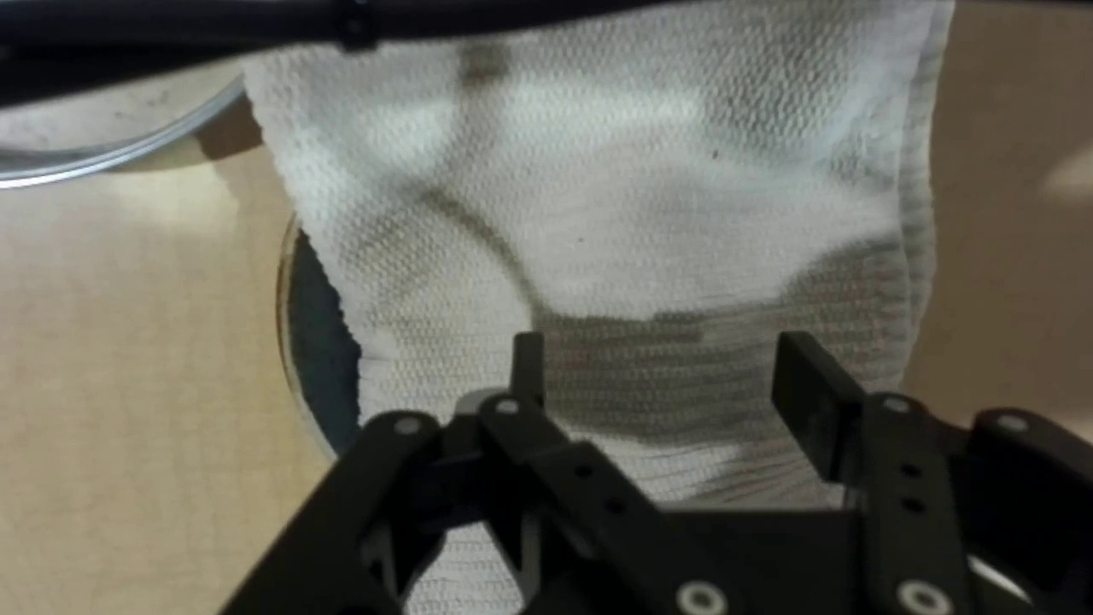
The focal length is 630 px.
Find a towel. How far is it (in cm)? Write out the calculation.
Location: (622, 213)
Edges: (317, 252), (932, 252)
Apparent span = 932 − 317 = 615 px
Actual span ≈ 17.5 cm
Distance from the camera = focal length × actual span / apparent span = 630 × 17.5 / 615 = 17.9 cm
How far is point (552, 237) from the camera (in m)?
0.176
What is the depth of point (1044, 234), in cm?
25.8
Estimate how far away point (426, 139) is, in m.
0.157
